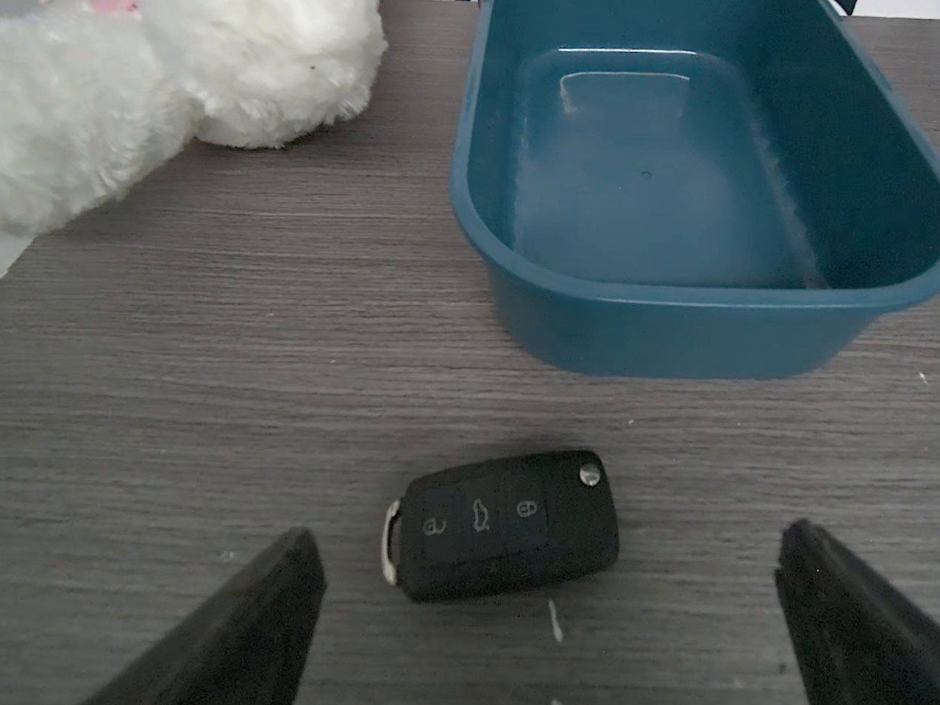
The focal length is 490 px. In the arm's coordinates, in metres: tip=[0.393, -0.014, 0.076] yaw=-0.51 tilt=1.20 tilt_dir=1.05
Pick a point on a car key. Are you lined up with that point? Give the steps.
Car key: at (503, 525)
Where the gripper would land, going straight down: (537, 624)
Gap right in the image ≈ -0.010 m
Gap up in the image ≈ 0.021 m
Image right, in the arm's axes = (cos(yaw), sin(yaw)) = (cos(-0.51), sin(-0.51)) = (0.873, -0.488)
Image up, in the arm's axes = (-sin(yaw), cos(yaw)) = (0.488, 0.873)
Move = gap right × image right + gap up × image up = -0.010 × (0.873, -0.488) + 0.021 × (0.488, 0.873) = (0.002, 0.023) m
Goal = tip + move = (0.393, -0.014) + (0.002, 0.023) = (0.395, 0.009) m
Length of the move = √(0.002² + 0.023²) = 0.023 m
Lined up (within 0.02 m)? 0.023 ≥ 0.02, so no
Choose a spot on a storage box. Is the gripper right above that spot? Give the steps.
Storage box: at (681, 327)
Where the gripper would land, going straight down: (537, 624)
Gap right in the image ≈ 0.043 m
Gap up in the image ≈ 0.065 m
Image right, in the arm's axes = (cos(yaw), sin(yaw)) = (cos(-0.51), sin(-0.51)) = (0.873, -0.488)
Image up, in the arm's axes = (-sin(yaw), cos(yaw)) = (0.488, 0.873)
Move = gap right × image right + gap up × image up = 0.043 × (0.873, -0.488) + 0.065 × (0.488, 0.873) = (0.069, 0.036) m
Goal = tip + move = (0.393, -0.014) + (0.069, 0.036) = (0.462, 0.022) m
Length of the move = √(0.069² + 0.036²) = 0.078 m
Lined up (within 0.02 m)? 0.078 ≥ 0.02, so no
